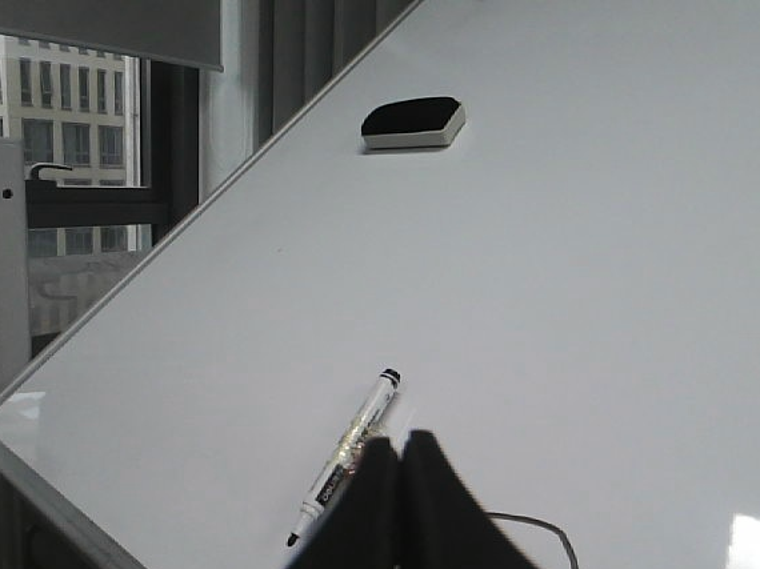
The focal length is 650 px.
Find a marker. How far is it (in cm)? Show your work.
Location: (339, 467)
Edges: (292, 545), (397, 373)
Size in the image = sqrt((397 - 292)^2 + (545 - 373)^2) = 202 px
True size ≈ 13.6 cm
Depth = focal length * true size / size in the image = 650 * 13.6 / 202 = 43.8 cm
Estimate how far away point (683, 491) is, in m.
0.363
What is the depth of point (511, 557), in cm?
7.5
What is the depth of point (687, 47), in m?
0.644
